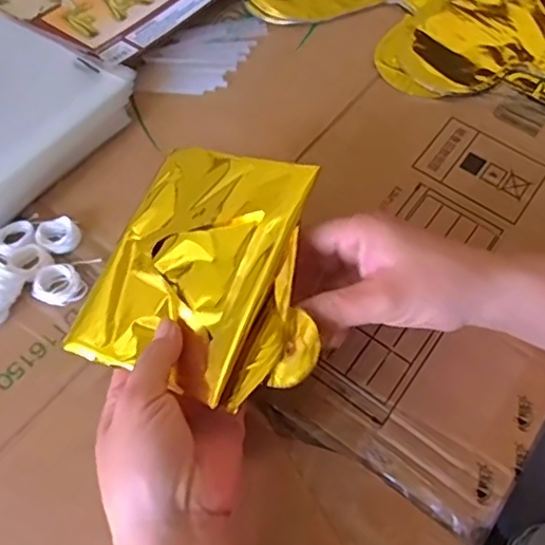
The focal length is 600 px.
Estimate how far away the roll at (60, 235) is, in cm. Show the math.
Endpoints: (34, 235), (82, 235)
Actual size ≈ 3.4 cm
Size in the image = 82 - 34 = 48 px
Distance = focal length * actual size / size in the image = 600 * 3.4 / 48 = 42.5 cm
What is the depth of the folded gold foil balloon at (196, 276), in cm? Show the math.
Endpoints: (211, 150), (211, 407)
Actual size ≈ 14.8 cm
Size in the image = 407 - 150 = 257 px
Distance = focal length * actual size / size in the image = 600 * 14.8 / 257 = 34.6 cm
